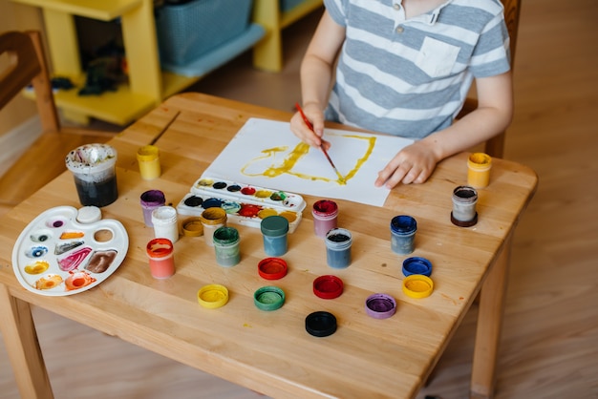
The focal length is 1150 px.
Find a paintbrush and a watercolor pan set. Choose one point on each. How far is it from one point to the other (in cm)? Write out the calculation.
Paintbrush: pixel (321, 146), depth ≈ 192.9 cm
Watercolor pan set: pixel (242, 201), depth ≈ 179.6 cm
Gap across the image ≈ 15.6 cm
Depth gap = 192.9 − 179.6 = 13.3 cm
Distance = √(gap across the image² + depth gap²) = √(15.6² + 13.3²) = 20.5 cm
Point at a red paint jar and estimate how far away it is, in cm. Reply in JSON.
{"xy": [160, 258], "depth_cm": 162.1}
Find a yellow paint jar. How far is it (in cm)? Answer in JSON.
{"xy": [149, 162], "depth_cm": 185.3}
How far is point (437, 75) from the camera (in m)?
2.016
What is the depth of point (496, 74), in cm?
193.9
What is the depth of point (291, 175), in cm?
187.5
